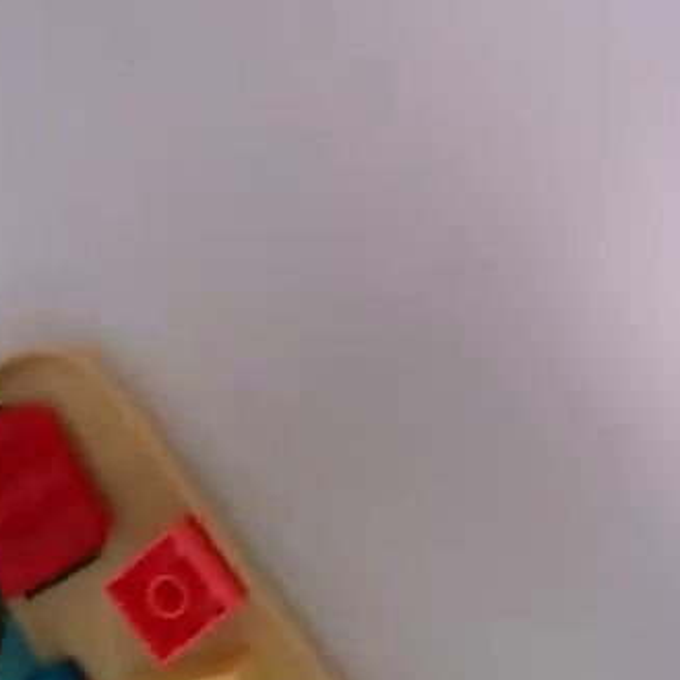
Q1. lateral/vertical alignment correction for the red block near <174, 592>
(Unit: centimeters) Count right and down as positive.
A1. [-6.7, +12.4]

Q2. Depth to the red block near <174, 592>, please. (Unit: centimeters)
A2. 25.6

